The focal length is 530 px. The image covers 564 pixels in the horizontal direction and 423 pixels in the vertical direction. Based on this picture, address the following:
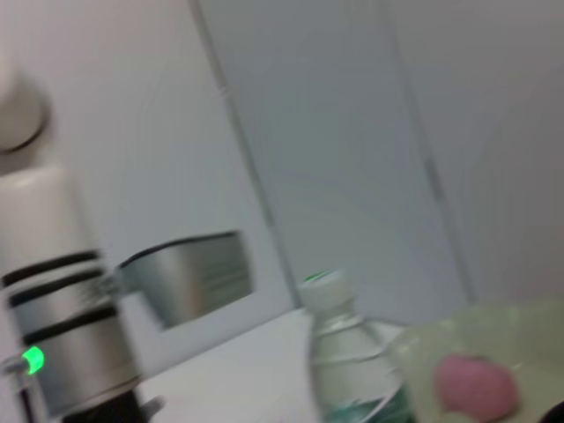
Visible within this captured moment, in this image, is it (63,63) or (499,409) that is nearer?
(499,409)

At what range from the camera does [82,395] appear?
0.307m

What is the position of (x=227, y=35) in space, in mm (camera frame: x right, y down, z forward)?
(-94, -275, 832)

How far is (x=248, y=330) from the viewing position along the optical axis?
2.941 feet

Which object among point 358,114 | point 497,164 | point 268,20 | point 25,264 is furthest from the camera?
point 268,20

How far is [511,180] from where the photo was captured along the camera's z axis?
1.626ft

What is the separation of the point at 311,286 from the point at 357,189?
380 millimetres

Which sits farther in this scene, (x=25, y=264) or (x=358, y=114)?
(x=358, y=114)

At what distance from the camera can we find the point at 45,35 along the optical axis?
779 millimetres

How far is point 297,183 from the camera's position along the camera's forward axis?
2.650ft

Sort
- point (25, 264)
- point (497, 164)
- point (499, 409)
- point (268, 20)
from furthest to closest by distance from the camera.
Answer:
1. point (268, 20)
2. point (497, 164)
3. point (499, 409)
4. point (25, 264)

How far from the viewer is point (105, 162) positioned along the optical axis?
0.807 meters

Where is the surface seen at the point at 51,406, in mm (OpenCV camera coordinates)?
(-136, 112, 311)

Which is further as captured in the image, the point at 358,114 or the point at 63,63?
the point at 63,63

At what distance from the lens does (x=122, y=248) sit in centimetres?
81.2

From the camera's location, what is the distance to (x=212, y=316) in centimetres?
87.1

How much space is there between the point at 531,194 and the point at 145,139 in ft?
1.881

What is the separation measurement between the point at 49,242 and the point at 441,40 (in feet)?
1.268

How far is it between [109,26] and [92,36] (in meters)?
0.032

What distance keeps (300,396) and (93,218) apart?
1.348 ft

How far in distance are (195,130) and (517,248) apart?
543 millimetres

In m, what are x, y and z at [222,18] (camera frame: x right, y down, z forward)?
(-0.101, -0.300, 0.828)

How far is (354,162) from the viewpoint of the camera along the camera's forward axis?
0.677m
